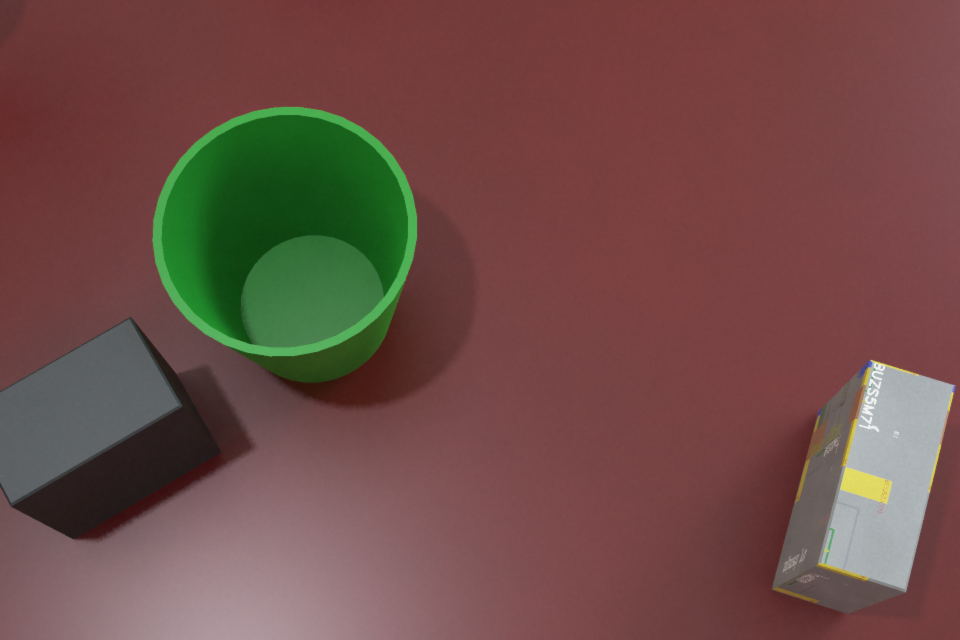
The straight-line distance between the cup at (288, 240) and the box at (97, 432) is thirteen centimetres.
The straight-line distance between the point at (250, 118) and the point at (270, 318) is ten centimetres.
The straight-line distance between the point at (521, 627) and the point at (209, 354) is sixteen centimetres.
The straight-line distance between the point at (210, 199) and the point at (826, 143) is twenty-five centimetres.
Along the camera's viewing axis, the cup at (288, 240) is sixty centimetres out.
